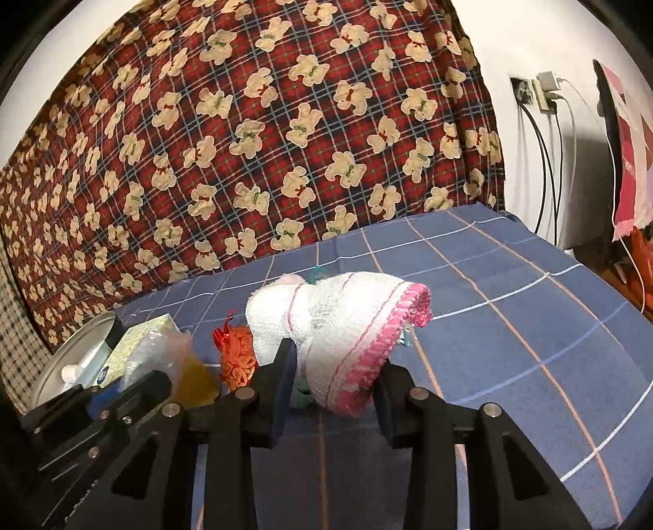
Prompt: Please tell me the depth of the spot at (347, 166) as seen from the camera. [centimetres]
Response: Estimated at 42.1 centimetres.

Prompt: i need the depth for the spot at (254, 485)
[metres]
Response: Approximately 0.122 metres.

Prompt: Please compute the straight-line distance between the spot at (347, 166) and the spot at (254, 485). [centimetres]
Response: About 46.5 centimetres, straight-line.

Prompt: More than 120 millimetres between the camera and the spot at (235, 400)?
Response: nope

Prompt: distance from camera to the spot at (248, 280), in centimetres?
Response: Looks like 41.7 centimetres.

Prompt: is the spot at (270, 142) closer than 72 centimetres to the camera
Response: yep

